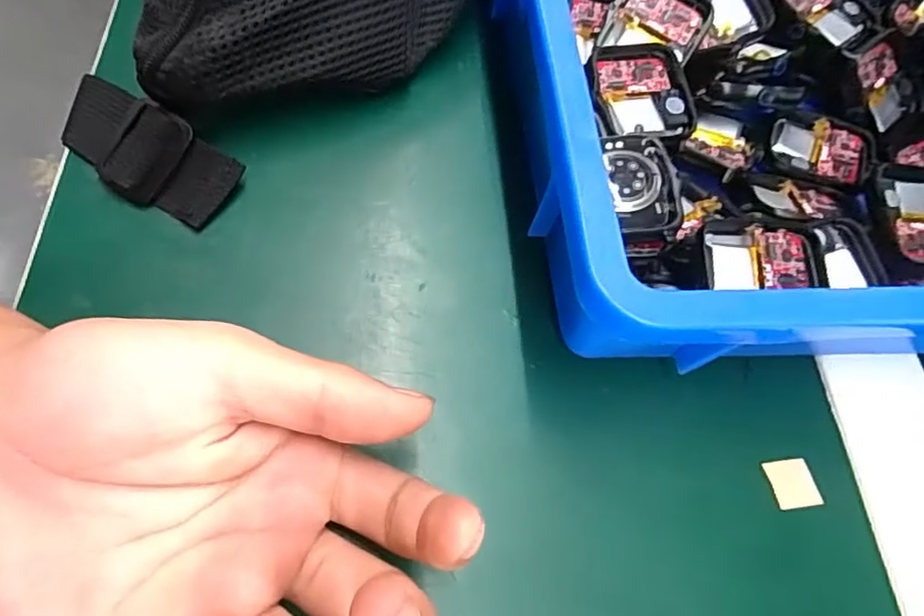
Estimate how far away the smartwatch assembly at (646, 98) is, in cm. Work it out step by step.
Edge pixels: (590, 92), (689, 92)
True size ≈ 4.0 cm
Apparent size = 689 − 590 = 99 px
Focal length ≈ 560 px
Depth = focal length × true size / apparent size = 560 × 4.0 / 99 = 22.6 cm
